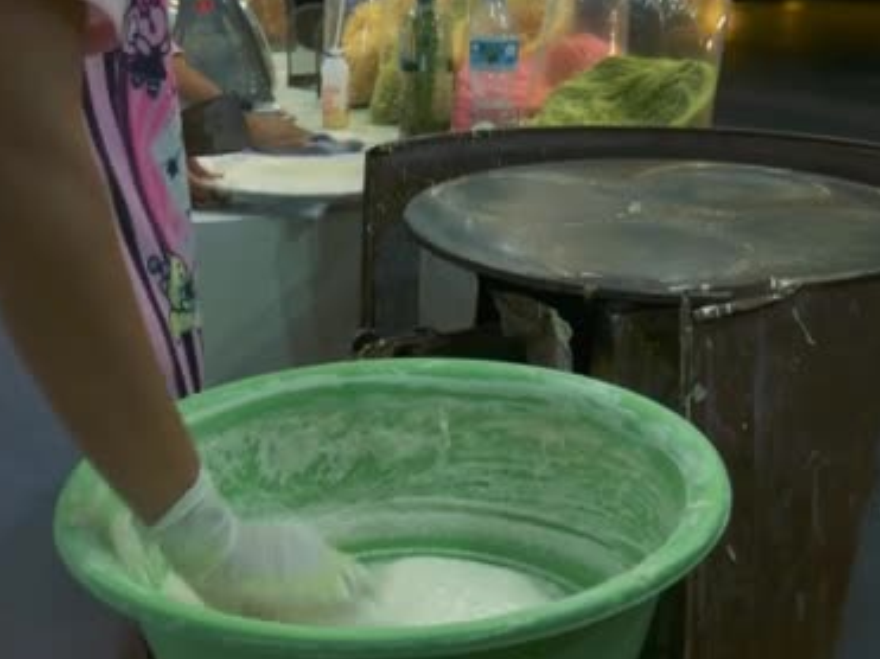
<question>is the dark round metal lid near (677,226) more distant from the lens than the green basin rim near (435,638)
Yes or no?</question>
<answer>Yes</answer>
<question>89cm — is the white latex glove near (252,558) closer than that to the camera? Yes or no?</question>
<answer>No</answer>
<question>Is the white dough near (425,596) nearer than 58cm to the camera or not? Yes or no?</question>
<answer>No</answer>
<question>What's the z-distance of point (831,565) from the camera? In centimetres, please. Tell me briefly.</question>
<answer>155cm or so.</answer>
